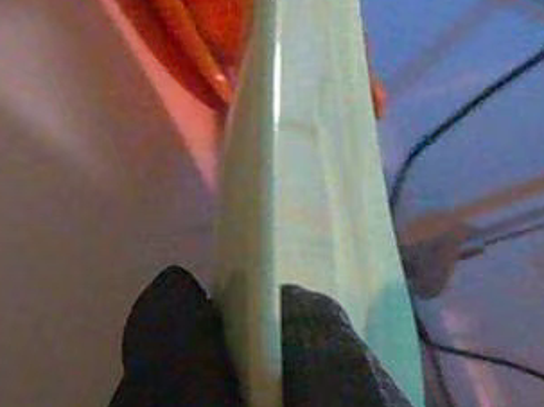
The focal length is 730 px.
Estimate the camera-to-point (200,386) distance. 2.6 in
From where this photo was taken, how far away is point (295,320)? 2.9 in
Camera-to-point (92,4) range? 8.5 in
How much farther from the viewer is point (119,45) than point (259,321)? 5.9 in
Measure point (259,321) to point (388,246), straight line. 4.2 in
